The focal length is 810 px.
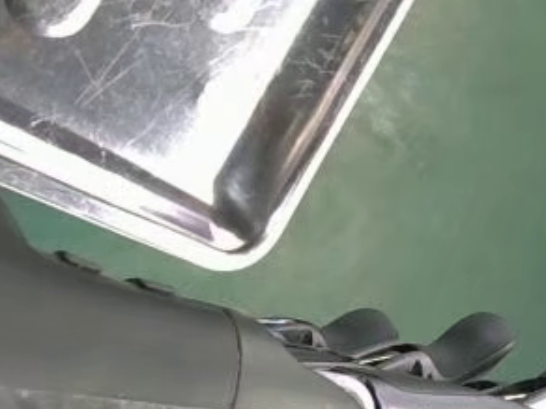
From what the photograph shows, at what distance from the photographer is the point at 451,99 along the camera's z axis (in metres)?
0.44

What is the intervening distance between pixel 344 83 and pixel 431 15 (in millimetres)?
157

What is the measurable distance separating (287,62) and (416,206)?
19.6cm

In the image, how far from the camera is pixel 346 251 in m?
0.44

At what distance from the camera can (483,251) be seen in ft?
1.63

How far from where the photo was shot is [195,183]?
27.4 centimetres

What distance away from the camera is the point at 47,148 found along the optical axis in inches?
9.53

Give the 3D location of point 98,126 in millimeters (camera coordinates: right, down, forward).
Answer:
(-49, -23, 255)

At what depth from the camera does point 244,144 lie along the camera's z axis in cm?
28.0

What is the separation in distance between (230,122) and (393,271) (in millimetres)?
212

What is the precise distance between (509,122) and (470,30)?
0.07m

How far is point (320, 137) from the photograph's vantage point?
0.29 meters

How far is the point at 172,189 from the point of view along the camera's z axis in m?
0.27

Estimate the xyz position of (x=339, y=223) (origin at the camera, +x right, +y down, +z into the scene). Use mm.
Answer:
(36, 10, 429)

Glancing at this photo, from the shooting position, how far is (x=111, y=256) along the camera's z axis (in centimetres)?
37.2

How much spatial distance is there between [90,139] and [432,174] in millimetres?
246

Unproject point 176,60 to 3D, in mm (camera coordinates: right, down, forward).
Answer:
(-28, -45, 264)
